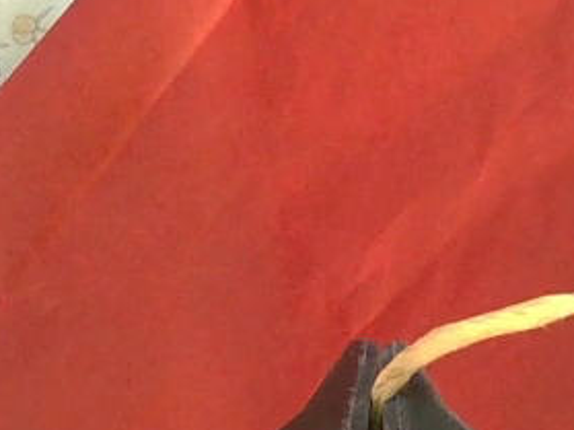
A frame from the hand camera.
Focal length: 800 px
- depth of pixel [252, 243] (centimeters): 24
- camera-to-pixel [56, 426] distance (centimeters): 24
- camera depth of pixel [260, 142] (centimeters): 25
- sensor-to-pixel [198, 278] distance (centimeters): 24
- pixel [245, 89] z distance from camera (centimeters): 25
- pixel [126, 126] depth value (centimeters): 25
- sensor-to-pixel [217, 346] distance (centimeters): 24
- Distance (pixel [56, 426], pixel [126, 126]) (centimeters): 9
